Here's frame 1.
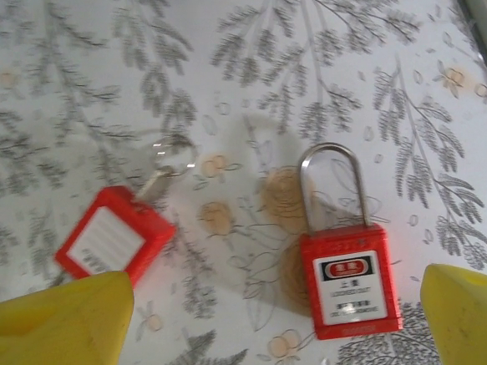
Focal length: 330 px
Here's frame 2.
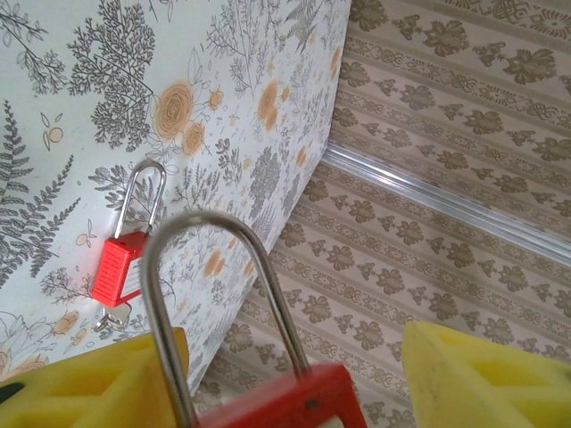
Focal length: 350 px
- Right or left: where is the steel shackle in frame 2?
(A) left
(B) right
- (A) left
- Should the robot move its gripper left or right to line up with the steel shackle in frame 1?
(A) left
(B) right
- (B) right
